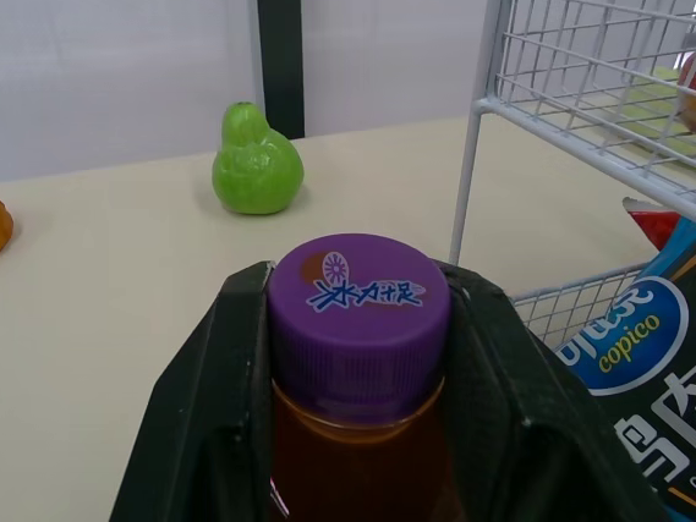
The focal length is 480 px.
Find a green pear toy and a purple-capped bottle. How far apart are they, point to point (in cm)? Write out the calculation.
Green pear toy: pixel (257, 168), depth ≈ 37.5 cm
Purple-capped bottle: pixel (360, 302), depth ≈ 7.5 cm
Offset in the image plane ≈ 7.4 cm
Depth offset = 37.5 - 7.5 = 30.0 cm
Total distance = √(offset in the image plane² + depth offset²) = √(7.4² + 30.0²) = 30.9 cm
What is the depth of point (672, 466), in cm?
13.2
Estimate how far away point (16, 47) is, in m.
0.529
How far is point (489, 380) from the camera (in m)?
0.063
